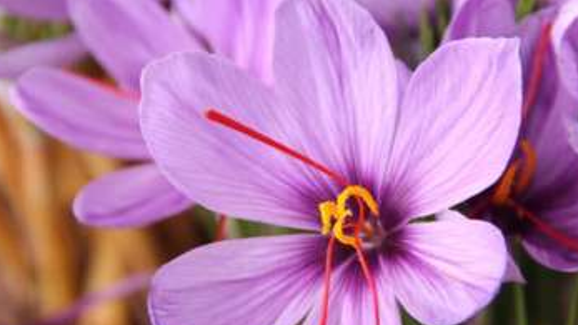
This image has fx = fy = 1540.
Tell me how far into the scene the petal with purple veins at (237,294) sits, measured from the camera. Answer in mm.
194 millimeters.
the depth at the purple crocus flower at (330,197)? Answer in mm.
201 millimeters.
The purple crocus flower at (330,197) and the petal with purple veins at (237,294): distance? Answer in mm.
18 millimeters.
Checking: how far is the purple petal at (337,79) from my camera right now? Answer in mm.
191 millimeters.
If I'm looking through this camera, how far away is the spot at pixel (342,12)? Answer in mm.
185 millimeters.
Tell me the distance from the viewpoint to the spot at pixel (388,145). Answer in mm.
194 millimeters.
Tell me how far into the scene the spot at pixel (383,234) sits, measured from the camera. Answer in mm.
203 millimeters.
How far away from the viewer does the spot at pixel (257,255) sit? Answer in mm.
196 millimeters.
